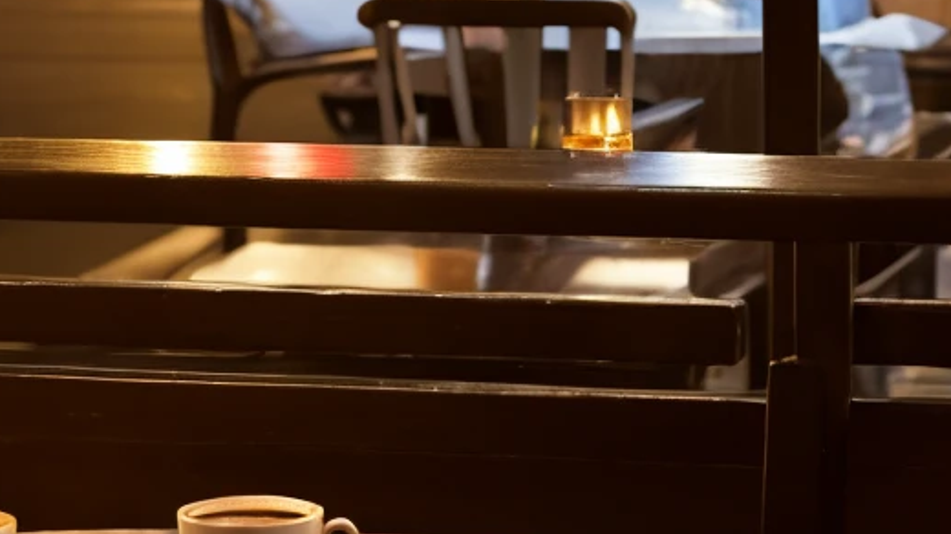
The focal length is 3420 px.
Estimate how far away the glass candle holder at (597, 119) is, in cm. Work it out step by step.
Endpoints: (562, 125), (632, 125)
Actual size ≈ 9.0 cm
Apparent size = 632 - 562 = 70 px
Distance from the camera = focal length · actual size / apparent size = 3420 · 9.0 / 70 = 439.7 cm
